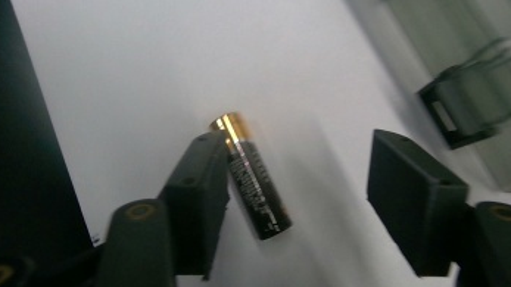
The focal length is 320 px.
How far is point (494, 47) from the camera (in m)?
0.095
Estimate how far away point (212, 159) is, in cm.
8.3
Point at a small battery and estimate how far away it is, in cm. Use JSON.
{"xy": [270, 220], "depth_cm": 12.0}
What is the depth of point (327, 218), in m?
0.128
